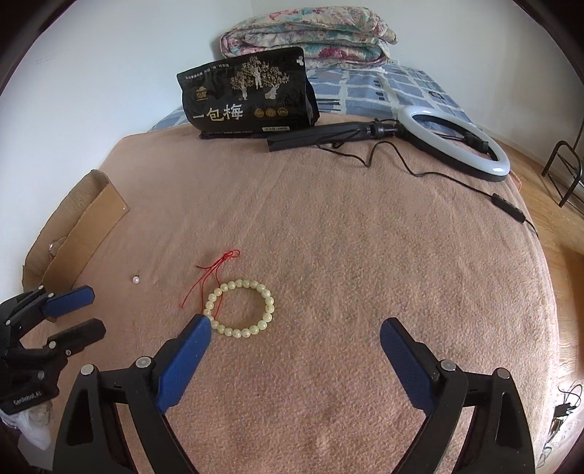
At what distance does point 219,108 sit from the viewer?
310 millimetres

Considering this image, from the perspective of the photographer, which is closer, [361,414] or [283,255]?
[361,414]

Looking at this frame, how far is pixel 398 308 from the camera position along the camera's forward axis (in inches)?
6.87

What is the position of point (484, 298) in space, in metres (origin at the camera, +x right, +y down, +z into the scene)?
(0.193, 0.045, 0.163)

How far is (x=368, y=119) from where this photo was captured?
1.194 ft

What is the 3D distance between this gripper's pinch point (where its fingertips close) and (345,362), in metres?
0.07

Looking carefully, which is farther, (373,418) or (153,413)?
(373,418)

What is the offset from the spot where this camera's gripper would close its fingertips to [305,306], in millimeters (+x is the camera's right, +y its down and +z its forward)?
(9, 9, 57)

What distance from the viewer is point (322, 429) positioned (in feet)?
0.42

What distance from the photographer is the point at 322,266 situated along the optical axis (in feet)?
0.67

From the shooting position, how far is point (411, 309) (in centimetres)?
17.2

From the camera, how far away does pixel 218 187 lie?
287 millimetres

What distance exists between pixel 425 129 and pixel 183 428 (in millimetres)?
494

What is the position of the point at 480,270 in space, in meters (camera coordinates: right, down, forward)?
(0.201, 0.019, 0.179)

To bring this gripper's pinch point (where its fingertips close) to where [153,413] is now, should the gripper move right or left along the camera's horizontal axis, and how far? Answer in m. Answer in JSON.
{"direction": "left", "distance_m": 0.043}

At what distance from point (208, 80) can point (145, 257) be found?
0.987 ft

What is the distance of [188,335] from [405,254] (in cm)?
19.7

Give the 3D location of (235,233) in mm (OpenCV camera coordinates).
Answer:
(-63, -21, 238)

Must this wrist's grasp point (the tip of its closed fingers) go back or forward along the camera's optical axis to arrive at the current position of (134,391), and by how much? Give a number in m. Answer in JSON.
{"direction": "back", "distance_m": 0.079}

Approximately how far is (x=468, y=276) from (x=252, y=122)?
37.2cm

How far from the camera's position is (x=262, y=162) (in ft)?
1.01

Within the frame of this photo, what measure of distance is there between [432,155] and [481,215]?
129 millimetres

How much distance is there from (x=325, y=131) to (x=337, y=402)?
1.107 ft

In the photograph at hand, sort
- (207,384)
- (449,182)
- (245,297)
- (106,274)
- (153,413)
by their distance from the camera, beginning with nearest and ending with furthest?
(153,413)
(207,384)
(245,297)
(106,274)
(449,182)

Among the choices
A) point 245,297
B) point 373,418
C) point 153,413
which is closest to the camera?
point 153,413

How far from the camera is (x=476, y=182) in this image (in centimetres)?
25.2

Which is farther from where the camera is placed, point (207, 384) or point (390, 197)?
point (390, 197)
